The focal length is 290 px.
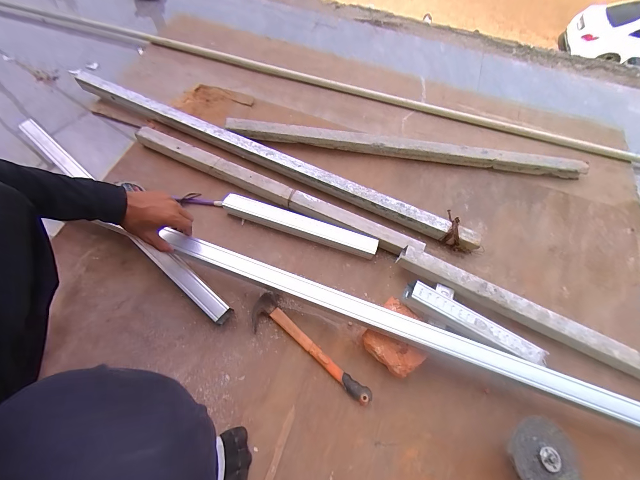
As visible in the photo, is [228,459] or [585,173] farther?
[585,173]

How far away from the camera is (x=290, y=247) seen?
0.626m

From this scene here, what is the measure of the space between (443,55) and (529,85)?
0.294 metres

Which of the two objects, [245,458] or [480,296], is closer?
[245,458]

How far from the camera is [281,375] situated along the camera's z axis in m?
0.516

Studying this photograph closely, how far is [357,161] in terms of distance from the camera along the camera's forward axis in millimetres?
733

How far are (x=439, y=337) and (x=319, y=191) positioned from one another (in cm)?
40.4

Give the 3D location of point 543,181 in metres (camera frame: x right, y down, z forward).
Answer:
(0.575, -0.151, 0.740)

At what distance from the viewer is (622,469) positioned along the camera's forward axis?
482 mm

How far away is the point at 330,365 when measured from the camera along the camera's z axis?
1.686ft

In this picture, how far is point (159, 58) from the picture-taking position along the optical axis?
89.1 centimetres

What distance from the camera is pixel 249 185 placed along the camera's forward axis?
0.655 m

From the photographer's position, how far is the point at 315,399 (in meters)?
0.500

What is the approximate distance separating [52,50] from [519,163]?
4.736ft

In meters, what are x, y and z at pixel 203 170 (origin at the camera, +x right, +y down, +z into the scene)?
(-0.279, -0.167, 0.685)

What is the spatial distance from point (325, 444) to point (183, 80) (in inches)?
41.66

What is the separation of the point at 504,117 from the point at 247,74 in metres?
0.783

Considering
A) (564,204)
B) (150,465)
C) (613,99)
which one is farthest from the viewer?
(613,99)

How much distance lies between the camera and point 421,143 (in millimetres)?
716

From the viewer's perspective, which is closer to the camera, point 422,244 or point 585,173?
point 422,244

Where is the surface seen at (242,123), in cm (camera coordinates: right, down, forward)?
(-19.0, -28.6, 70.5)

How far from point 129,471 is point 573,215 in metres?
0.910

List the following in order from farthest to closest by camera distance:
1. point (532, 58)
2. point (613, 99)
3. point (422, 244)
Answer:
point (532, 58) → point (613, 99) → point (422, 244)
